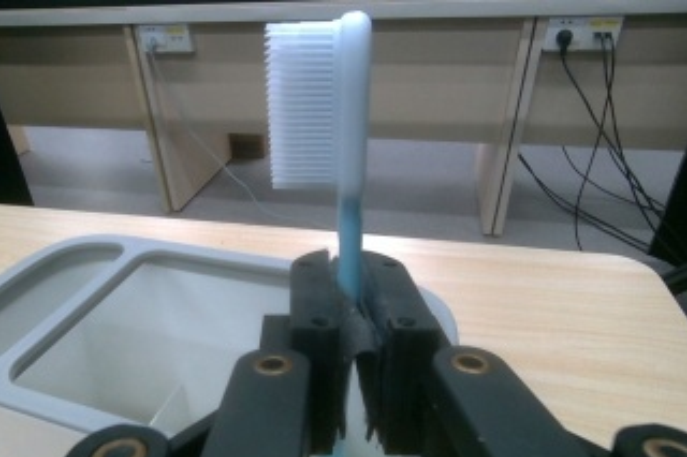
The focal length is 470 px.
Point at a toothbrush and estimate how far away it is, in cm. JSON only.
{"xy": [318, 50], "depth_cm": 8.6}
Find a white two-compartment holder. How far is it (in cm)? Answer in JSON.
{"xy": [97, 342], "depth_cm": 16.2}
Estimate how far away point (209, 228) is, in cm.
41.0
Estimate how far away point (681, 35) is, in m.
1.103
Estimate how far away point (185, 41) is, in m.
1.413
